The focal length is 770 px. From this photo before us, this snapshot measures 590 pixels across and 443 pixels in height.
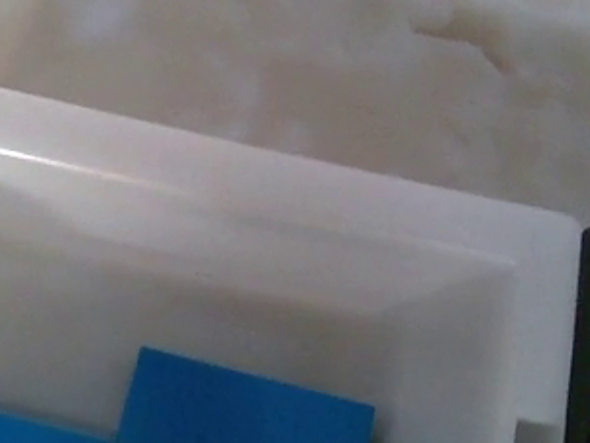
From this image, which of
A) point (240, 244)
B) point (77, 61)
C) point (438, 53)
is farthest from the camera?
point (438, 53)

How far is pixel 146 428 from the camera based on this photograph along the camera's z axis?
0.478 feet

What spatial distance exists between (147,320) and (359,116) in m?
0.076

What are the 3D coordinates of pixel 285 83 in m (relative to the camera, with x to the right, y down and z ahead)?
(-0.003, -0.036, 0.201)

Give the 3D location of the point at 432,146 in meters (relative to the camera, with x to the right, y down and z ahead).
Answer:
(0.035, -0.020, 0.206)

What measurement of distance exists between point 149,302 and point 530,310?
90 millimetres

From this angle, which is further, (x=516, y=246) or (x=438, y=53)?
(x=438, y=53)

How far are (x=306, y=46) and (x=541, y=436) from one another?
0.123 metres

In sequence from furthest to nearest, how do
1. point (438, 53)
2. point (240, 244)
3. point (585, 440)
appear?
1. point (438, 53)
2. point (240, 244)
3. point (585, 440)

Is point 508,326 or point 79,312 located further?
point 79,312

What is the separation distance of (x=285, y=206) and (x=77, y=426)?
88 mm

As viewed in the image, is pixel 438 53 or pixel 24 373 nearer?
pixel 24 373

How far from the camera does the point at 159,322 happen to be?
0.177m

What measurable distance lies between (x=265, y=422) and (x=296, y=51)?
0.100 m

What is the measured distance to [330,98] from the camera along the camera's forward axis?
0.203 meters

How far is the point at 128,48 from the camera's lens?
19.5 centimetres

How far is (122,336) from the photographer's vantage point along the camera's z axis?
175 mm

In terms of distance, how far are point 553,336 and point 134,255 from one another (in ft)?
0.264

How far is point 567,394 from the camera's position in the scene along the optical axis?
0.381 feet

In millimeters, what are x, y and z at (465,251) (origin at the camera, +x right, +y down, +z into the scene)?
(25, 5, 119)

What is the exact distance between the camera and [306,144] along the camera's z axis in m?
0.199

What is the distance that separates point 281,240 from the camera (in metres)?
0.127

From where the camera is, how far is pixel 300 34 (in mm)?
205
